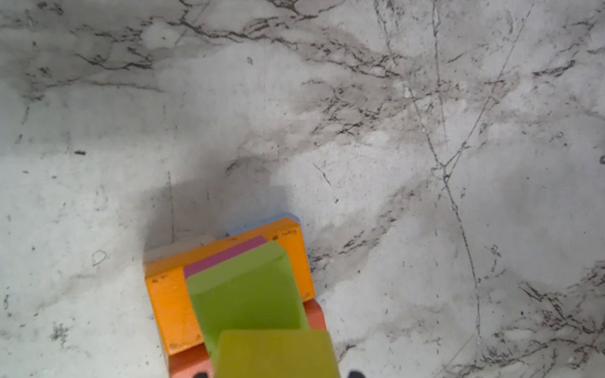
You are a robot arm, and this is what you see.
Length of the straight line joining point (x=201, y=266) and point (x=171, y=156) in mm? Roughly is fine.
=> 48mm
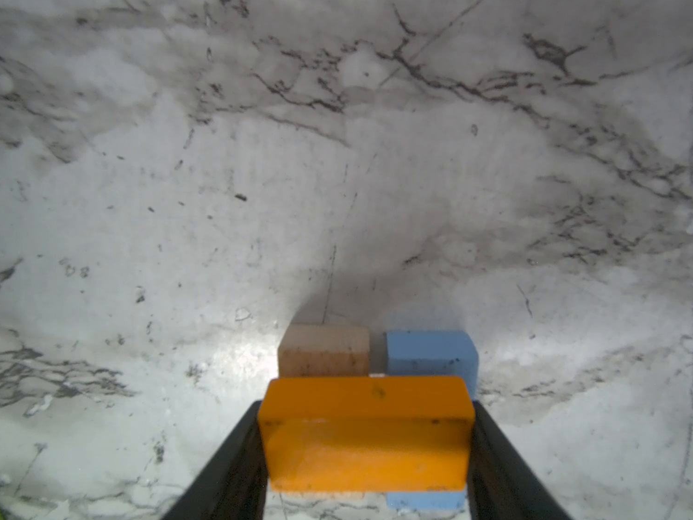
Length of the straight line joining point (x=70, y=290) and point (x=316, y=413) in mm? Roughly is fine.
=> 98mm
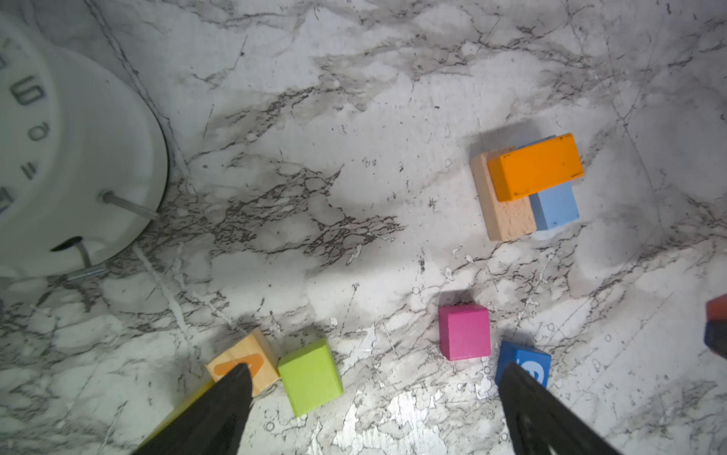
Length of the straight line joining point (x=315, y=92) and point (x=298, y=425) in mm? Roughly is fine.
=> 205mm
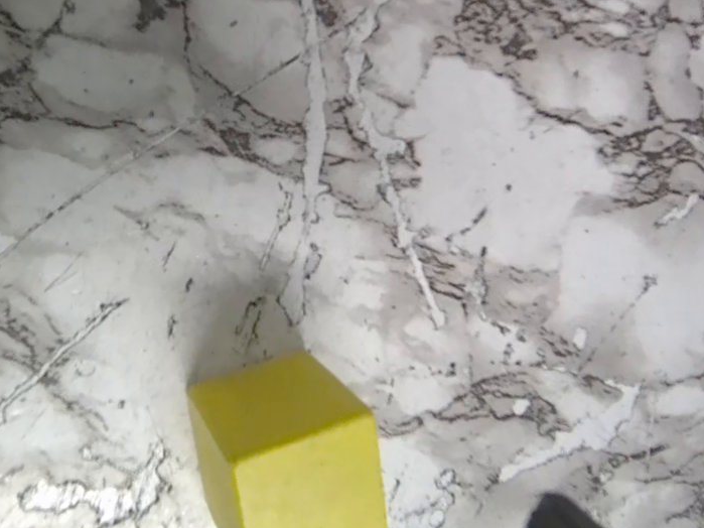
Length of the straight line joining point (x=81, y=311) and point (x=99, y=255) in mm? Roughly is fine.
=> 12mm
